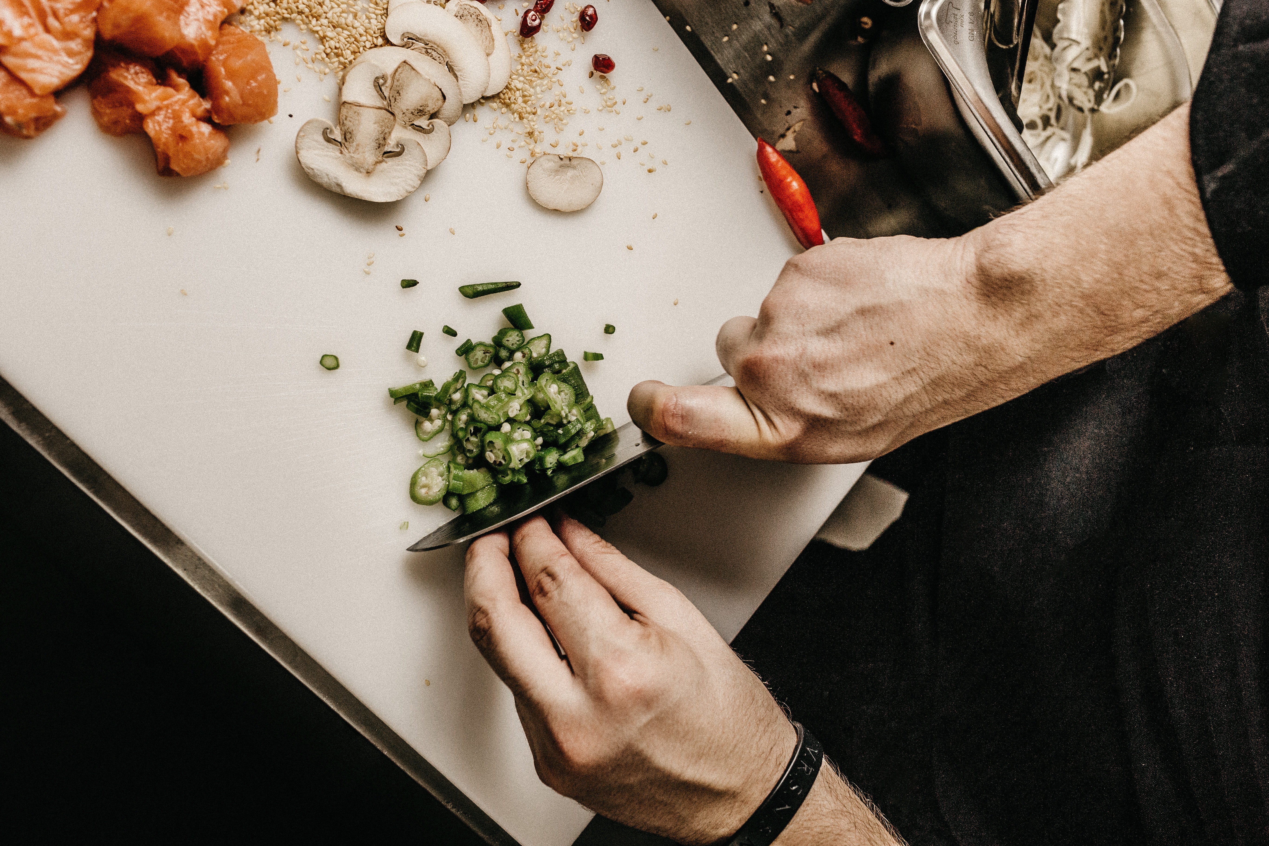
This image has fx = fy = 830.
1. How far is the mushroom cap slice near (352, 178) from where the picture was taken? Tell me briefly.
Looking through the camera, the mushroom cap slice near (352, 178) is about 36.8 cm away.
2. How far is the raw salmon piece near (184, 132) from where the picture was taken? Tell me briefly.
Looking through the camera, the raw salmon piece near (184, 132) is about 34.5 cm away.
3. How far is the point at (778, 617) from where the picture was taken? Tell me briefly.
Looking through the camera, the point at (778, 617) is about 57.5 cm away.
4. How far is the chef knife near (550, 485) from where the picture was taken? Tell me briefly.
Looking through the camera, the chef knife near (550, 485) is about 37.6 cm away.
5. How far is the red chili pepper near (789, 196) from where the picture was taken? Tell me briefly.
Looking through the camera, the red chili pepper near (789, 196) is about 42.8 cm away.
